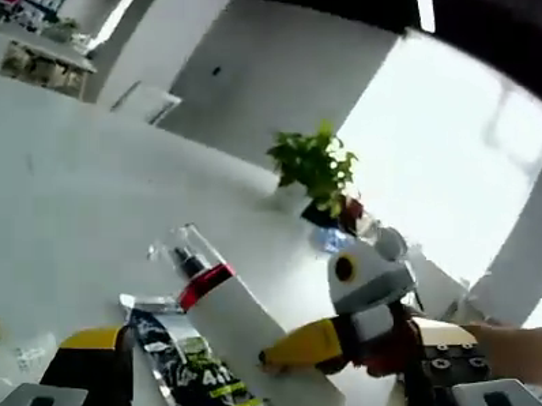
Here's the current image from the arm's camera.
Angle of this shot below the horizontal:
12 deg
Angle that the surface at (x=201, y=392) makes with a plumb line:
87 deg
